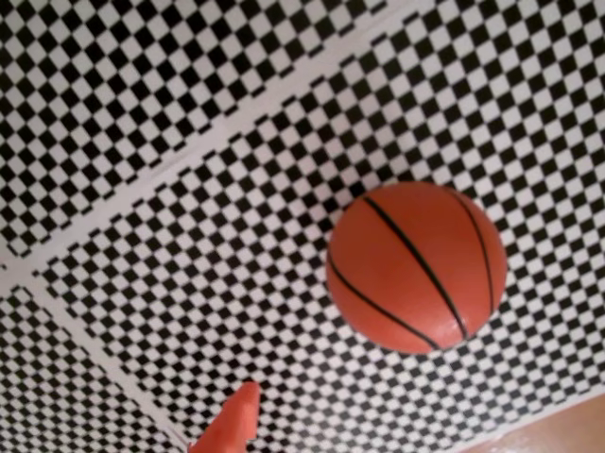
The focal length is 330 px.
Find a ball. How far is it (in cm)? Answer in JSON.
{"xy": [416, 267], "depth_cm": 9.8}
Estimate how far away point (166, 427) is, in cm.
18.4
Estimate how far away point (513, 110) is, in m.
0.125
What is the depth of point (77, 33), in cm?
11.3
